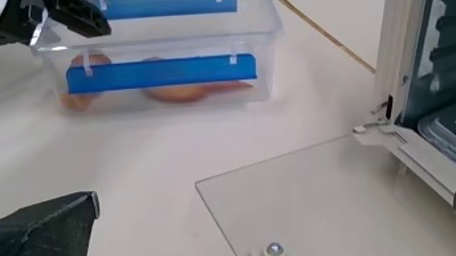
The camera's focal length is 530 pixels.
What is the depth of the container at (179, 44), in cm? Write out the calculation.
Physical span ≈ 17.4 cm
Edge pixels: (36, 53), (275, 39)
Span in pixels = sqrt((275 - 36)^2 + (53 - 39)^2) = 239 px
Depth = focal length * physical span / span in pixels = 530 * 17.4 / 239 = 38.6 cm
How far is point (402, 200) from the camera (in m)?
0.357
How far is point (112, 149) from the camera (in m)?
0.402
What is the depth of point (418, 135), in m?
0.339
